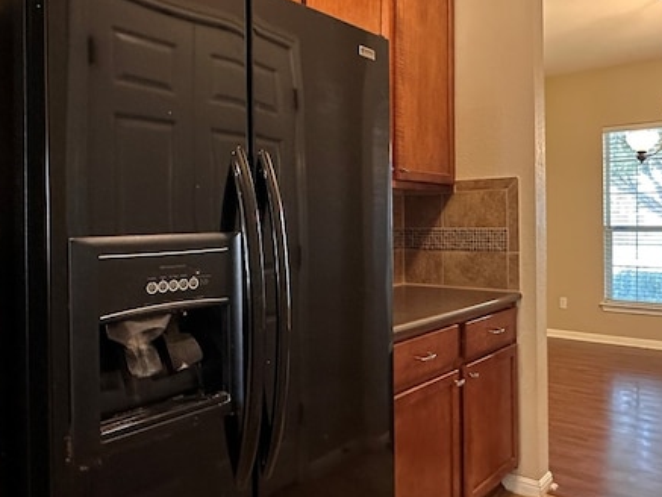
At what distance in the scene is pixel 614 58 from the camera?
502 cm

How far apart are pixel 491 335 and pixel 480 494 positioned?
0.61 m

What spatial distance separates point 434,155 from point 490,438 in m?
1.21

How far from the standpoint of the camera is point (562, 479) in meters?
2.66

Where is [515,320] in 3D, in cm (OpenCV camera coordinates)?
(81, 32, 252)

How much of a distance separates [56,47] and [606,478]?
9.10 feet

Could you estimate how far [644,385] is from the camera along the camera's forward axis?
160 inches

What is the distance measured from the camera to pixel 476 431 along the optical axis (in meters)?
2.26

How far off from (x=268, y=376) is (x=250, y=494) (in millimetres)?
245

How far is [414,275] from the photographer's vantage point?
9.48 ft

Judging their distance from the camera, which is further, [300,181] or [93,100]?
[300,181]

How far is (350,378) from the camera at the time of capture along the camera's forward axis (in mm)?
1467

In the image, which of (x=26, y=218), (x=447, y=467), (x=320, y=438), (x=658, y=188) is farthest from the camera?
(x=658, y=188)

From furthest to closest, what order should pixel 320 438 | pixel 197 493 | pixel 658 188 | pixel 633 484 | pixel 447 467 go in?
1. pixel 658 188
2. pixel 633 484
3. pixel 447 467
4. pixel 320 438
5. pixel 197 493

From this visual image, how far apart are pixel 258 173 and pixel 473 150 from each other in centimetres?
166

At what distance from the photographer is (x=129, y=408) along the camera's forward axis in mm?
1071

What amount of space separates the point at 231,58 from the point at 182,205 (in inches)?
12.4

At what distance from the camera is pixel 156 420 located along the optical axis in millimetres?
1087

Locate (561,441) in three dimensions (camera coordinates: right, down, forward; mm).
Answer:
(1237, 1034, 3095)

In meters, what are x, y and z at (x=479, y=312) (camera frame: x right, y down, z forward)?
(0.58, 0.25, 2.23)

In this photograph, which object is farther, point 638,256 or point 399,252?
point 638,256

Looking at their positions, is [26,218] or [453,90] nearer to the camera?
[26,218]

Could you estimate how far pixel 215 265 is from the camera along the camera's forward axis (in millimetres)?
1140
